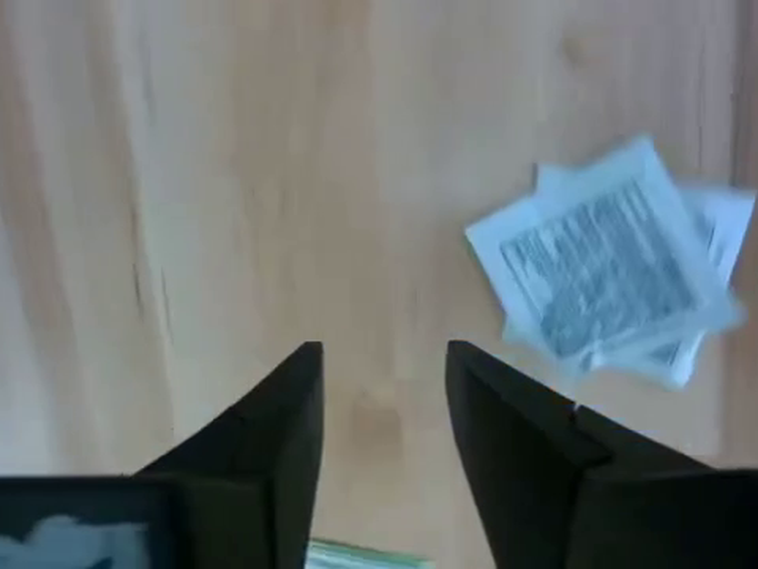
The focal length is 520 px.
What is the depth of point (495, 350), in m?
0.147
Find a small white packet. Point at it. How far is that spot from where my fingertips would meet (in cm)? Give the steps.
Where the fingertips would meet: at (398, 372), depth: about 10.9 cm
Small white packet: at (608, 286), depth: about 13.3 cm
Forward = object depth - fingertip depth = 13.3 - 10.9 = 2.4 cm
Right of the fingertips: about 5.7 cm
Down from the fingertips: about -1.8 cm
Straight-line distance = sqrt(forward^2 + right^2 + down^2) = sqrt(2.4^2 + 5.7^2 + (-1.8)^2) = 6.4 cm
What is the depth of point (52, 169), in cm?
19.2
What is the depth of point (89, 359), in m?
0.203
